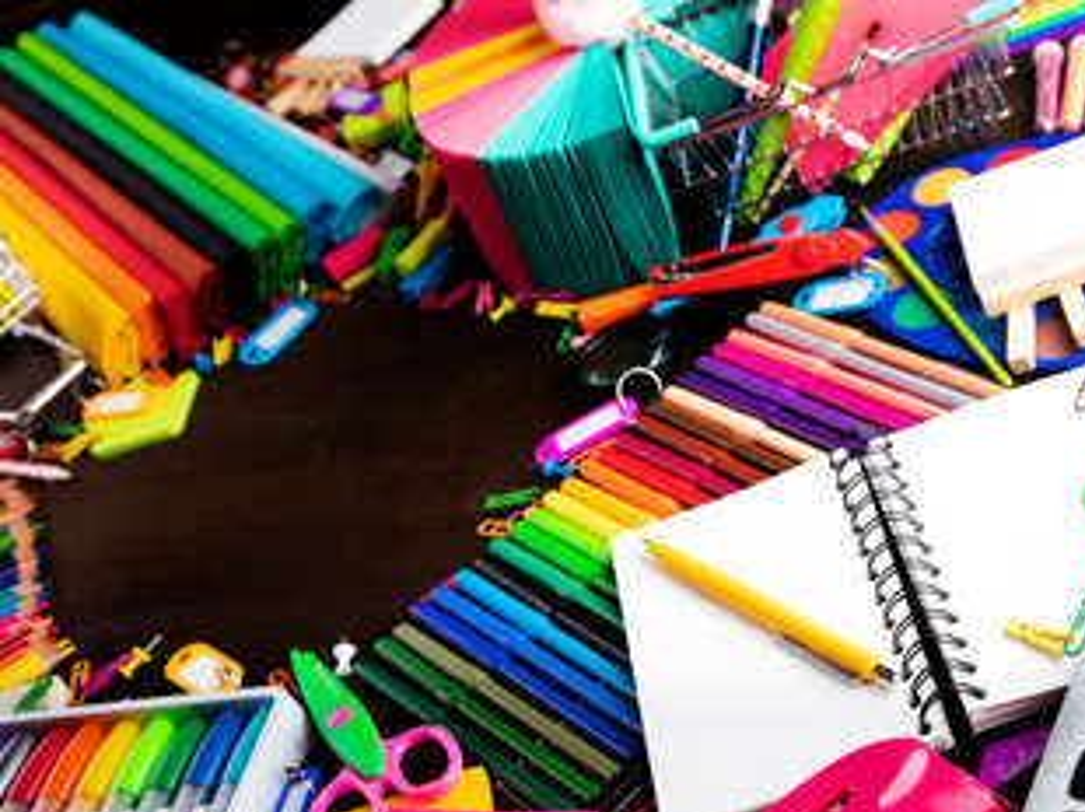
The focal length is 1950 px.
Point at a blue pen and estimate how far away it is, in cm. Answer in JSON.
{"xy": [519, 677], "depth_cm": 82.8}
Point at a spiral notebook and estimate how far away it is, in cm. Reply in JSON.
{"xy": [831, 572], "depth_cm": 81.1}
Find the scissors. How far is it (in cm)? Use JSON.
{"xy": [362, 754], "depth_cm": 80.8}
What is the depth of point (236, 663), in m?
0.881
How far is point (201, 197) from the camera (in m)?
1.102
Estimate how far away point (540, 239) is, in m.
0.975
